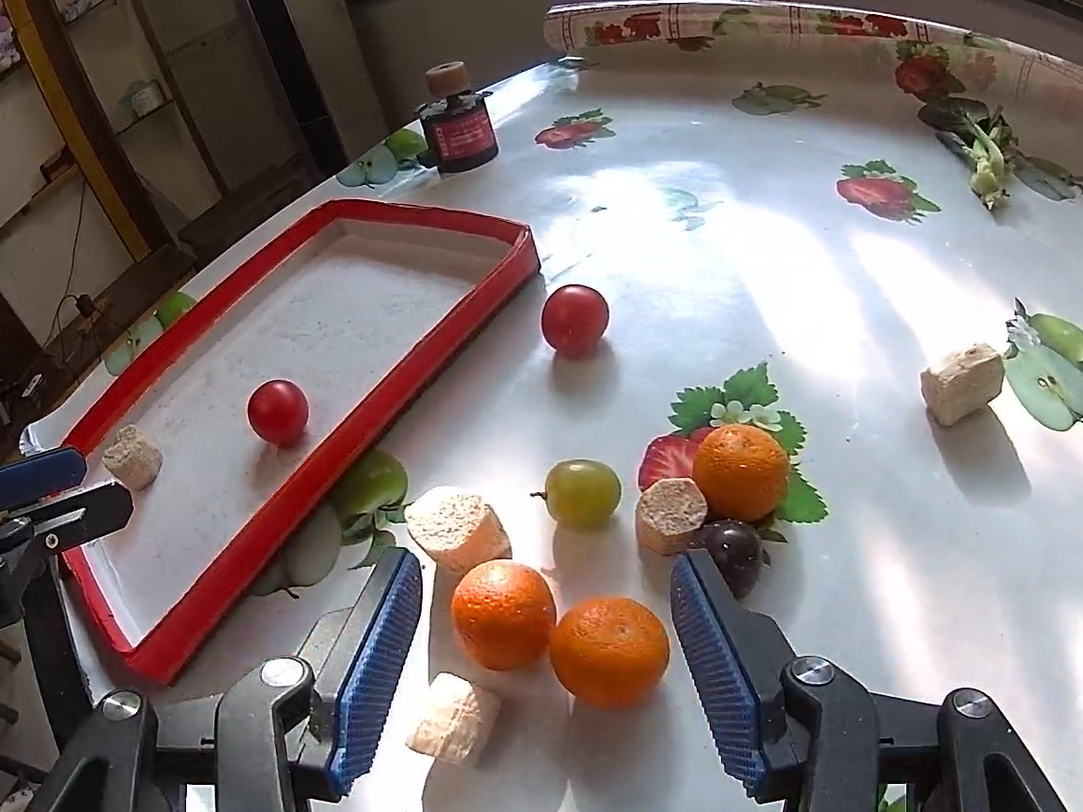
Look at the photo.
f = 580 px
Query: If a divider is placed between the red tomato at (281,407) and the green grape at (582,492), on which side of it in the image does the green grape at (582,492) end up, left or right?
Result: right
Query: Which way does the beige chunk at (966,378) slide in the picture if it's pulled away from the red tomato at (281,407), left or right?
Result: right
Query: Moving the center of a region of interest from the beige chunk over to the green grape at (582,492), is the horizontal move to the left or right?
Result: left
